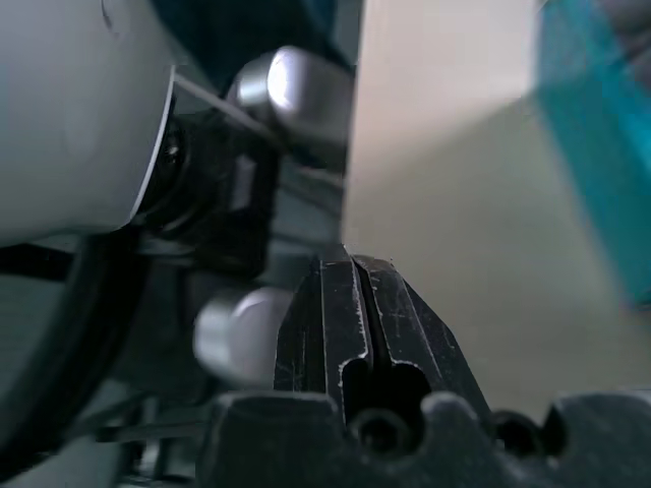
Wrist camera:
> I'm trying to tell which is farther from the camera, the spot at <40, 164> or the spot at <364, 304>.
spot at <40, 164>
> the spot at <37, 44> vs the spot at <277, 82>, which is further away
spot at <277, 82>
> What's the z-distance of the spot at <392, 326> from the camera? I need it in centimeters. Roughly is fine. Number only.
7
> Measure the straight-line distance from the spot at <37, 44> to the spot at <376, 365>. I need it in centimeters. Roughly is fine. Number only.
16
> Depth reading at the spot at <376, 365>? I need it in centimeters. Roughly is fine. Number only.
6
